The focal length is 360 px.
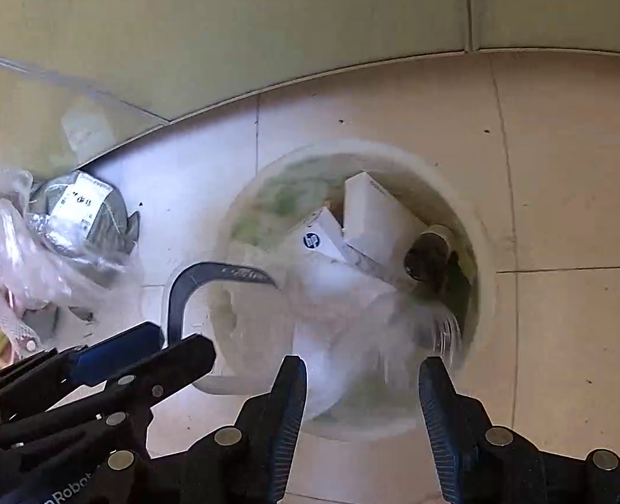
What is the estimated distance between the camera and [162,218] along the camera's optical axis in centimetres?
39.0

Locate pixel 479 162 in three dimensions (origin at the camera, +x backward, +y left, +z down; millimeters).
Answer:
(-254, -128, -72)

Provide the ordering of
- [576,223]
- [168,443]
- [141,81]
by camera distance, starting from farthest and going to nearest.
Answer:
[168,443], [141,81], [576,223]

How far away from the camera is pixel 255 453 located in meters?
0.072

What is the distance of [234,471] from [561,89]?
32.1 centimetres

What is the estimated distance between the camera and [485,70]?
24.7 centimetres

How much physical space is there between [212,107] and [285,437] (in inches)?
13.53

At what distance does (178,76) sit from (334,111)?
0.145 metres

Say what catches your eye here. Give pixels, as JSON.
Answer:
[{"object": "bin", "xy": [478, 242]}]

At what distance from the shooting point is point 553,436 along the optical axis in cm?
22.7

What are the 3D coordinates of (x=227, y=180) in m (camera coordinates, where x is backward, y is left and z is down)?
(-0.352, 0.083, -0.071)

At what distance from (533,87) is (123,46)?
322 mm

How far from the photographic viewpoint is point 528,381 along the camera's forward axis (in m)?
0.239

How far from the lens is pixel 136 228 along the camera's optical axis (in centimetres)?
40.5

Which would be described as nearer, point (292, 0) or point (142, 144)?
point (292, 0)

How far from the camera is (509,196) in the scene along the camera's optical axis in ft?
0.801

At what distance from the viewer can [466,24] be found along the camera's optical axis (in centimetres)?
21.0

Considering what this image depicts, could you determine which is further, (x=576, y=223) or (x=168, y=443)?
(x=168, y=443)
